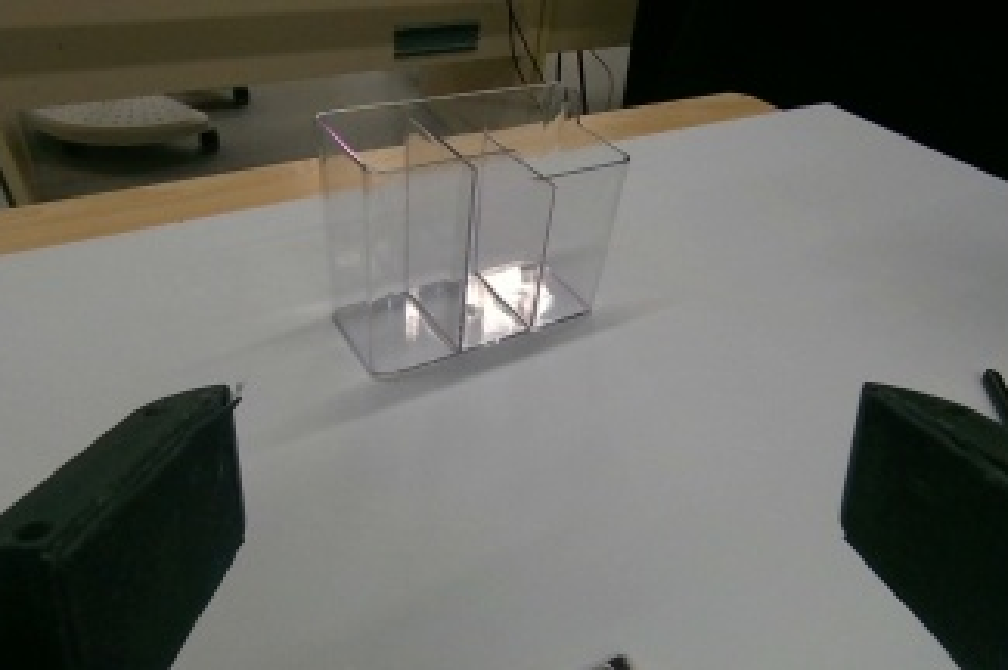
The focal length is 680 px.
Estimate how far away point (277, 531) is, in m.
0.242
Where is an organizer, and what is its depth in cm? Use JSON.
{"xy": [472, 178], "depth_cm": 26.0}
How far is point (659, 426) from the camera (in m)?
0.297
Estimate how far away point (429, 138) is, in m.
0.292
